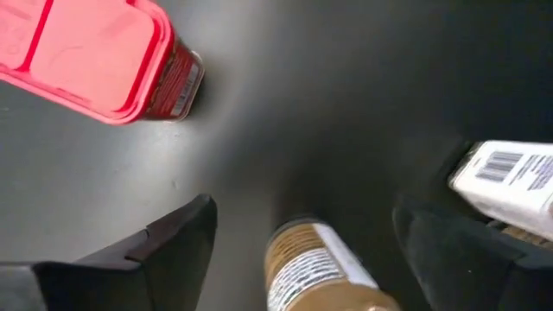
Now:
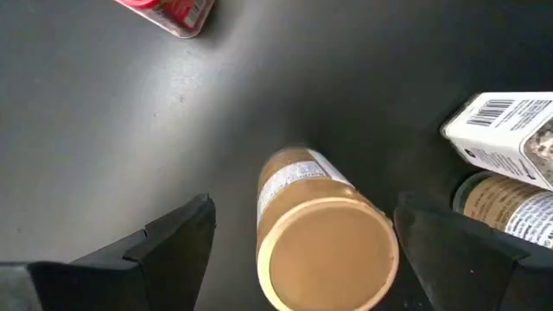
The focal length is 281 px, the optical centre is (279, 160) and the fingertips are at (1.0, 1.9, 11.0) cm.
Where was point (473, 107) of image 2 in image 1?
[478, 158]
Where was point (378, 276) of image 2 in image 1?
out of view
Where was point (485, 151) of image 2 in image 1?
[502, 208]
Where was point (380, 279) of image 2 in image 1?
out of view
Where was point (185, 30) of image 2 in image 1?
[172, 118]
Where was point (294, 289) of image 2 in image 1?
out of view
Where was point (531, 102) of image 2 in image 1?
[543, 158]
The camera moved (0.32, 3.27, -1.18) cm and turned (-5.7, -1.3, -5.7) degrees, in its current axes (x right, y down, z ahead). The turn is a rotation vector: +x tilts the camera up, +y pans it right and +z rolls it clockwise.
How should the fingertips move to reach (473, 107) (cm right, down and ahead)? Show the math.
Same point in image 1: (478, 158)
Lens distortion: small
With the camera's turn undone = (478, 158) rotated by (5.7, 1.3, 5.7) degrees = (489, 150)
Shift in y = 150 - 107 = 43 px
Pixels from centre = 150 - 160 = -10 px
Depth = (focal length * move down - pixels from centre * move ahead) / shift = (281 * 3.27 - (-10) * (-1.18)) / 43 = (918.87 - 11.8) / 43 = 907.07 / 43 = 21.1 cm
Right of the camera ~ 14.8 cm
Down from the camera ~ -4.0 cm
Offset = (right, down, depth) - fingertips = (14.8, -4.0, 21.1) - (1.0, 1.9, 11.0) = (13.8, -5.9, 10.1) cm
If I closed now, would that point be between the fingertips? no
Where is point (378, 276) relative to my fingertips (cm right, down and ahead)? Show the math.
Same point in image 1: out of view, so can't triangulate
Depth ~ 9.9 cm
Right of the camera = (x - centre x) * depth / focal length = (378 - 279) * 9.9 / 281 = 3.5 cm
Down from the camera = (y - centre y) * depth / focal length = (276 - 160) * 9.9 / 281 = 4.1 cm
Offset = (right, down, depth) - fingertips = (3.5, 4.1, 9.9) - (1.0, 1.9, 11.0) = (2.5, 2.2, -1.1) cm
If I closed now, would that point be between the fingertips? maybe
